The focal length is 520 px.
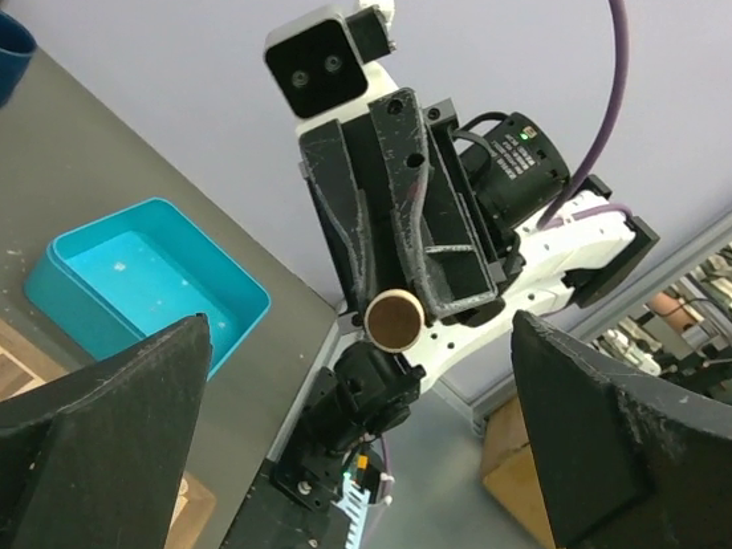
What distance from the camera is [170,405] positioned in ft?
0.39

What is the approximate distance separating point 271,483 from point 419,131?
1.337 ft

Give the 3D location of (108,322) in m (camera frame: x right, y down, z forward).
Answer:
(-0.223, 0.042, 0.442)

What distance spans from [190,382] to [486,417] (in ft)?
2.71

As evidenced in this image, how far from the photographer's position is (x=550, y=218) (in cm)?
42.8

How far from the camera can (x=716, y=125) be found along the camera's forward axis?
66.9 cm

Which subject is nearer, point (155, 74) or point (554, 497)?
point (554, 497)

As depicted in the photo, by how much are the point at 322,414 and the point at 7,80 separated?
1.658 ft

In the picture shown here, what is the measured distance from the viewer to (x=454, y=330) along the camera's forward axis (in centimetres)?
52.6

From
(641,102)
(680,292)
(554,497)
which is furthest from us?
(680,292)

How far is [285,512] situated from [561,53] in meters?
0.64

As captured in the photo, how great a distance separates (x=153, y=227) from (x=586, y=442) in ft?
1.96

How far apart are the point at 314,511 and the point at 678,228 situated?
0.61 meters

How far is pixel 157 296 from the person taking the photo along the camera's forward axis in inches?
22.19

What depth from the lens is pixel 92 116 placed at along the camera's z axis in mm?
706

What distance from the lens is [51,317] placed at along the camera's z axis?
45.4 cm

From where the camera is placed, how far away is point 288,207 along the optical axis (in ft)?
2.68

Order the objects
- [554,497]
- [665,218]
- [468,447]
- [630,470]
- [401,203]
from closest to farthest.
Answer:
[630,470] → [554,497] → [401,203] → [665,218] → [468,447]

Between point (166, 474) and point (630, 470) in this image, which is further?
point (166, 474)

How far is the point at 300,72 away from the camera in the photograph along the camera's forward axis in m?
0.25

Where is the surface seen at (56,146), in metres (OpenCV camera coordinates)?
(-0.377, -0.156, 0.612)

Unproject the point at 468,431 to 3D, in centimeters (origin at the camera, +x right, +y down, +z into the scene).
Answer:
(16.7, 25.5, 85.1)

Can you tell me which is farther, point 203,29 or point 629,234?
point 203,29
